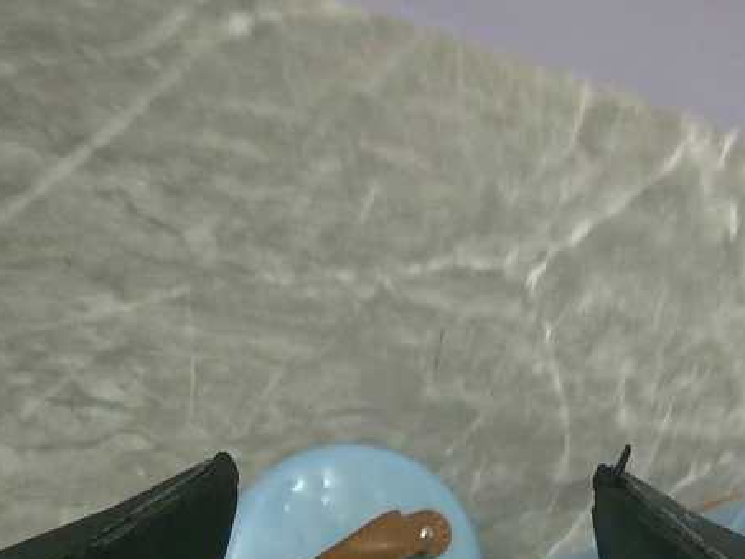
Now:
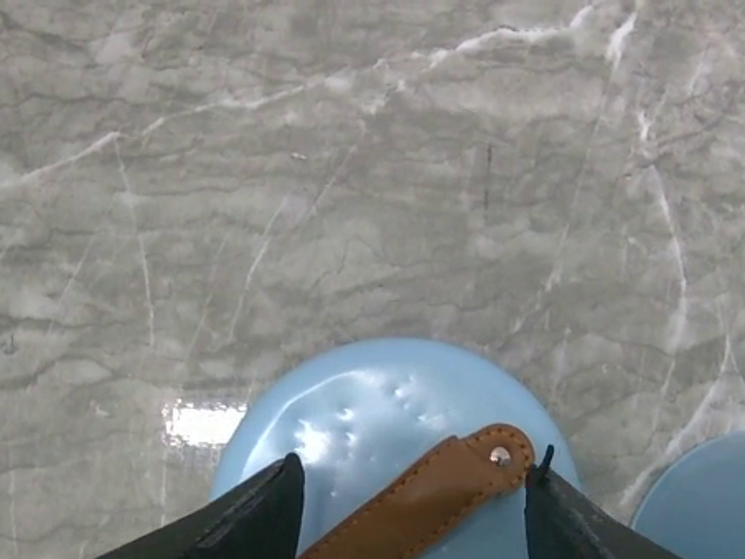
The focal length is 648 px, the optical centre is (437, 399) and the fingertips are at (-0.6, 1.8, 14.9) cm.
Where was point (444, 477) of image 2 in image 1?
[387, 537]
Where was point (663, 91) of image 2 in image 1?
[562, 311]
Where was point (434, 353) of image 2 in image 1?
[389, 459]
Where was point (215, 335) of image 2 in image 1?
[233, 429]
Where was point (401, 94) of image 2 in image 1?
[386, 289]
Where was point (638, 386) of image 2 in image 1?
[531, 505]
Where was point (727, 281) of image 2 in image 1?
[598, 439]
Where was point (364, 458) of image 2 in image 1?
[333, 516]
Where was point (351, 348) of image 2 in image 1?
[329, 448]
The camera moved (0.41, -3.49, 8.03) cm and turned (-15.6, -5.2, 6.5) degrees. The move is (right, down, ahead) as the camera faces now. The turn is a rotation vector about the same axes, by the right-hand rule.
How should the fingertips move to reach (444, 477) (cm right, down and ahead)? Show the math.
Match in image 1: (387, 537)
Lens distortion: small
Corrected for the turn = (387, 537) rotated by (15.6, 5.2, -6.5) degrees = (452, 360)
Parallax in y = 360 - 477 = -117 px
Pixels from centre = 360 - 399 = -39 px
Depth = (focal length × move down - pixels from centre × move ahead) / parallax = (648 × (-3.49) - (-39) × 8.03) / (-117) = (-2261.52 - (-313.17)) / (-117) = -1948.35 / (-117) = 16.7 cm
Right of the camera = (x - centre x) × depth / focal length = (444 - 437) × 16.7 / 648 = 0.2 cm
Down from the camera = (y - centre y) × depth / focal length = (477 - 399) × 16.7 / 648 = 2.0 cm
Offset = (right, down, depth) - fingertips = (0.2, 2.0, 16.7) - (-0.6, 1.8, 14.9) = (0.8, 0.2, 1.8) cm
Between the fingers? maybe
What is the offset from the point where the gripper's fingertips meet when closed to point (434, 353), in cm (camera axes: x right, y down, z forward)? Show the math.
Match in image 1: (389, 459)
Lens distortion: small
Corrected for the turn = (389, 459) rotated by (15.6, 5.2, -6.5) degrees = (445, 283)
Parallax in y = 283 - 353 = -70 px
Pixels from centre = 283 - 399 = -116 px
Depth = (focal length × move down - pixels from centre × move ahead) / parallax = (648 × (-3.49) - (-116) × 8.03) / (-70) = (-2261.52 - (-931.48)) / (-70) = -1330.04 / (-70) = 19.0 cm
Right of the camera = (x - centre x) × depth / focal length = (434 - 437) × 19.0 / 648 = -0.1 cm
Down from the camera = (y - centre y) × depth / focal length = (353 - 399) × 19.0 / 648 = -1.3 cm
Offset = (right, down, depth) - fingertips = (-0.1, -1.3, 19.0) - (-0.6, 1.8, 14.9) = (0.5, -3.1, 4.1) cm
Between the fingers? no
